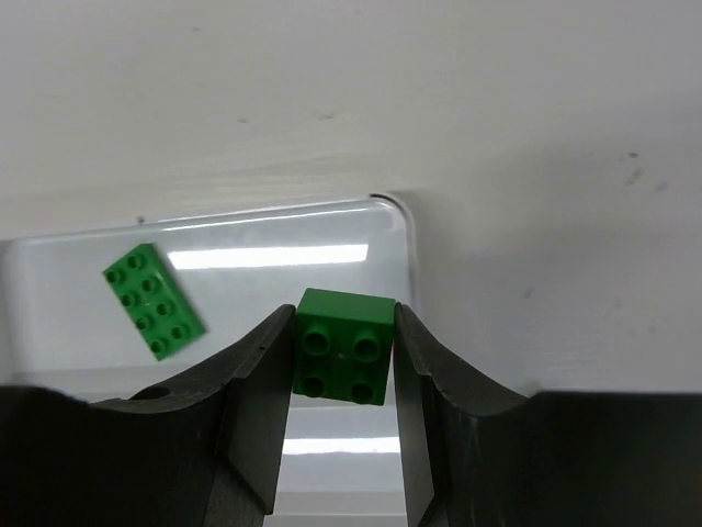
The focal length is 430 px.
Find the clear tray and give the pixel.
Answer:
[400,235]

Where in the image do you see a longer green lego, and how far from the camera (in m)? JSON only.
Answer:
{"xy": [154, 302], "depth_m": 0.249}

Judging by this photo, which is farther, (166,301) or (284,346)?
(166,301)

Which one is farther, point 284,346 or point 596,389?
point 596,389

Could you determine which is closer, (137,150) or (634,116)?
(634,116)

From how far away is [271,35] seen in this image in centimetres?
24.4

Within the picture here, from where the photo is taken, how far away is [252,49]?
24.5 cm

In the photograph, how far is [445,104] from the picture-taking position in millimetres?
234

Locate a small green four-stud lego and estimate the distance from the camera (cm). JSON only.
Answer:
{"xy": [347, 346], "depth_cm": 13.2}

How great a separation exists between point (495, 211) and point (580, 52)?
0.093m

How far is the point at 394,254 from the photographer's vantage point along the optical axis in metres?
0.239

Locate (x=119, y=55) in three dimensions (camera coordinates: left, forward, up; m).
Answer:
(0.146, 0.256, 0.123)

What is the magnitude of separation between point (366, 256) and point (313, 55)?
0.384 feet

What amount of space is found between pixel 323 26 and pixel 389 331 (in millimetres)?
189

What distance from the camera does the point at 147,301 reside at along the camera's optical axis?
9.81 inches

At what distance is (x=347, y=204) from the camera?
0.240m

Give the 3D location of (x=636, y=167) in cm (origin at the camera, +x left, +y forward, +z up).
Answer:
(-14.4, 22.3, 4.9)

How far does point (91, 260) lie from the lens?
0.264 m

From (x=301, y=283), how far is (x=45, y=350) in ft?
0.574

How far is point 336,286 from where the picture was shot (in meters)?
0.244
